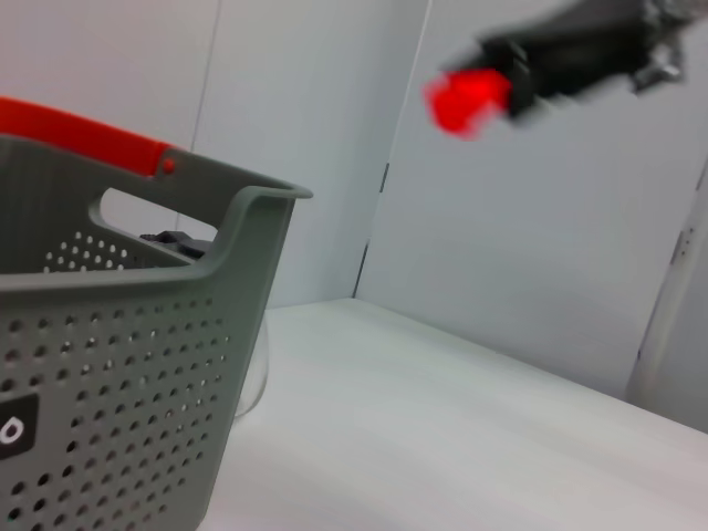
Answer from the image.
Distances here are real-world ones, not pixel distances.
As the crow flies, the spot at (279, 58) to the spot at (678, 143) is 48.4 cm.
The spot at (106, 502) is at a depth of 28.0 cm.
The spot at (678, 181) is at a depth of 81.5 cm.
